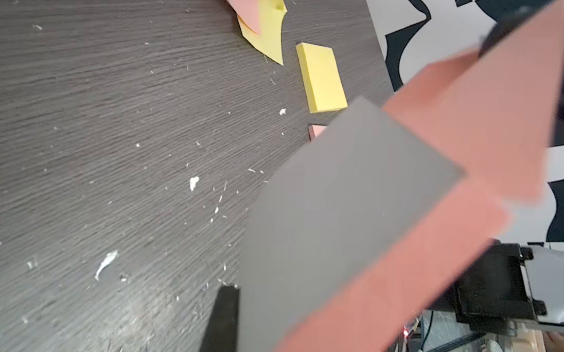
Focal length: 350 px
I'd like the distance from the camera to the spot at (x=213, y=131). Tell me briefly. Answer: Its depth is about 26.4 centimetres.
I'd like the distance from the camera to the spot at (x=152, y=45). Tell me briefly. Answer: Its depth is about 22.4 centimetres.
I'd like the distance from the camera to the spot at (x=552, y=330). Tell me briefly. Answer: Its depth is about 38.7 centimetres.
I'd like the distance from the camera to the spot at (x=554, y=287). Tell me briefly. Answer: Its depth is about 38.3 centimetres.
I'd like the distance from the camera to the spot at (x=46, y=186). Tell me briefly. Answer: Its depth is about 16.6 centimetres.
I'd like the distance from the camera to the spot at (x=263, y=66). Tell me briefly. Answer: Its depth is about 33.0 centimetres.
Camera distance of the spot at (x=10, y=204)? Tell me briefly. Answer: I'd estimate 15.3 centimetres.
